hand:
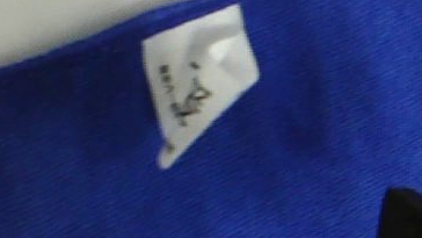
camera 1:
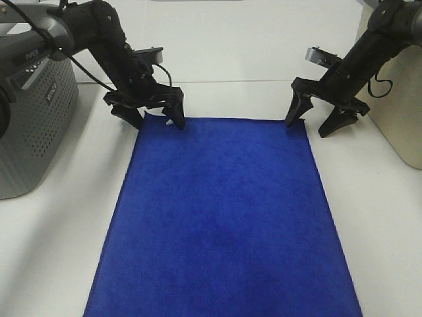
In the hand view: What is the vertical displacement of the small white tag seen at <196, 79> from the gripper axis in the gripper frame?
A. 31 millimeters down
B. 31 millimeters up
B
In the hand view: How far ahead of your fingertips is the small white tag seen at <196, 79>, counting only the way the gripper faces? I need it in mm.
10 millimeters
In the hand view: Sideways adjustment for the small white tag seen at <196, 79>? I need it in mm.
8 millimeters to the right
